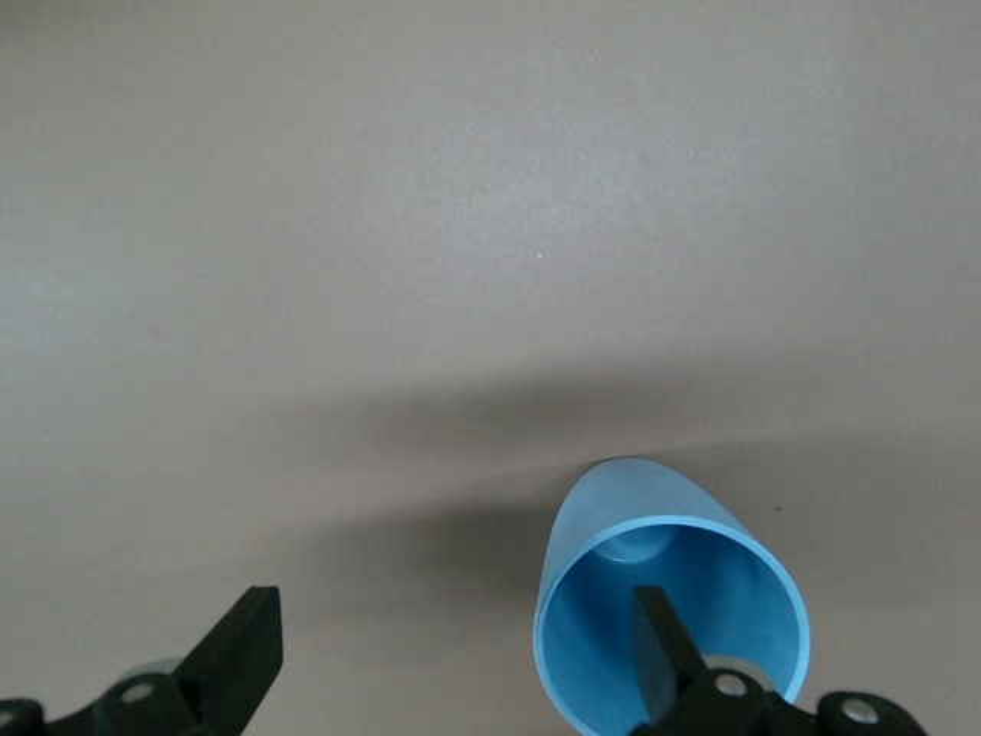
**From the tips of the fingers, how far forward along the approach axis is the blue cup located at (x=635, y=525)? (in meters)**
approximately 0.016 meters

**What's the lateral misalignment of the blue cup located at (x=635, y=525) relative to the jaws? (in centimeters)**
right 5.2 centimeters

